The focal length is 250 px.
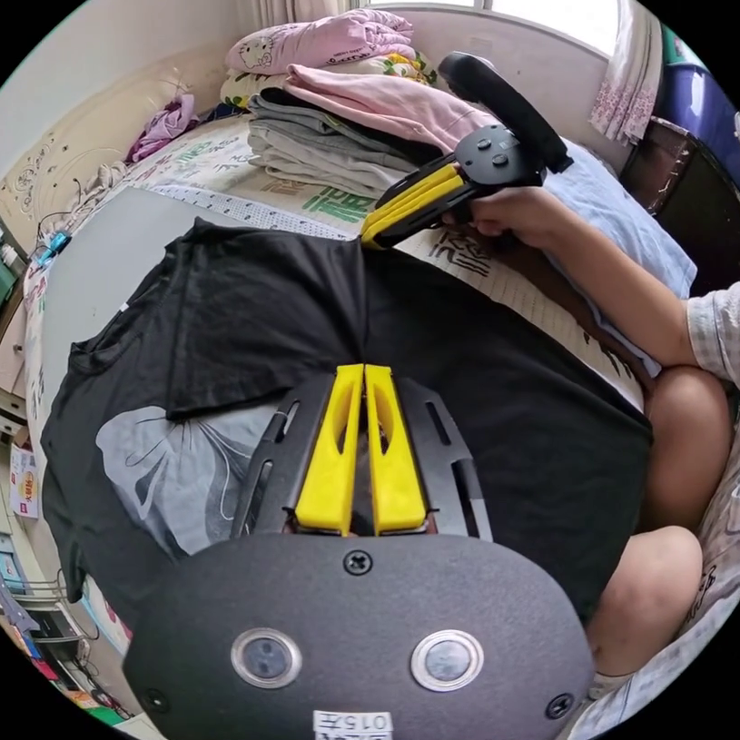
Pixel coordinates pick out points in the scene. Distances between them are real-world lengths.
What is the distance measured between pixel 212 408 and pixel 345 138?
0.429 m

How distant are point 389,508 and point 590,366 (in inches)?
11.28

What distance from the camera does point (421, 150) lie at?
27.4cm

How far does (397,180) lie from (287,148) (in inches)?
9.21

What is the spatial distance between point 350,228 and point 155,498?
373 mm

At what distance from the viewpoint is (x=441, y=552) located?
0.155 feet

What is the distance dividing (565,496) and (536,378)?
10.3cm

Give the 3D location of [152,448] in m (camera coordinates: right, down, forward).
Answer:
(-0.210, 0.077, 0.184)

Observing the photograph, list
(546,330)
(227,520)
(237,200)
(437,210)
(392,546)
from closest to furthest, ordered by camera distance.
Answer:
(392,546) → (227,520) → (437,210) → (546,330) → (237,200)

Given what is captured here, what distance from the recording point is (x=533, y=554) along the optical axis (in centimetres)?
13.7

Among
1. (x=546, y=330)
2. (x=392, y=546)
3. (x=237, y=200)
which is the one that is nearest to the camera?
(x=392, y=546)

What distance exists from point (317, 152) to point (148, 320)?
0.368m

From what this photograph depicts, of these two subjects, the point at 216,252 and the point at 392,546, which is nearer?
the point at 392,546

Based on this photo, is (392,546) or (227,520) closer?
(392,546)

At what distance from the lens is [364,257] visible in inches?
9.83

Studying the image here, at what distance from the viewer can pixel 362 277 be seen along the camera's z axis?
23.4 centimetres

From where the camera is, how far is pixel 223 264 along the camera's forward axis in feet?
0.858

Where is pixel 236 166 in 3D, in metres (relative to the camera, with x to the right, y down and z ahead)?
(-0.310, -0.472, 0.425)

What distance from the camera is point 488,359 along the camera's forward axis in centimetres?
20.6

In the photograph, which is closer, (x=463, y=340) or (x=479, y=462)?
(x=479, y=462)

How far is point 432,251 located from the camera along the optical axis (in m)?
0.281

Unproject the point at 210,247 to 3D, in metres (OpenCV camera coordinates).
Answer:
(-0.210, -0.160, 0.270)

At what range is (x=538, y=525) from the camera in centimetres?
14.5
